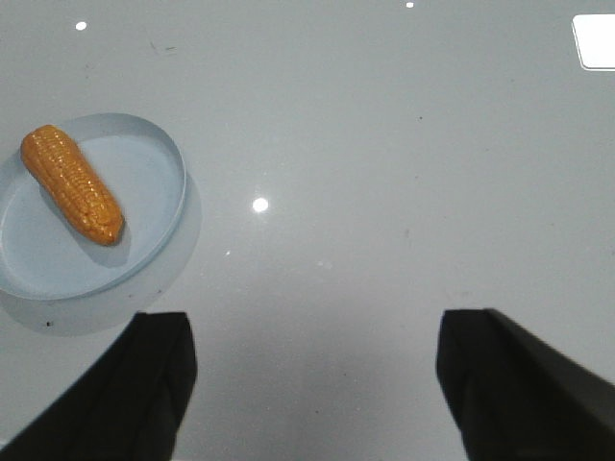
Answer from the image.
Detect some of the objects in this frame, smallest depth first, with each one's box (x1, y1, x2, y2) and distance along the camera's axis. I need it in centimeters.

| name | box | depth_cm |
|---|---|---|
| orange corn cob | [21, 125, 124, 245] | 39.8 |
| light blue plate | [0, 113, 186, 301] | 40.0 |
| white rectangular object | [573, 14, 615, 71] | 45.7 |

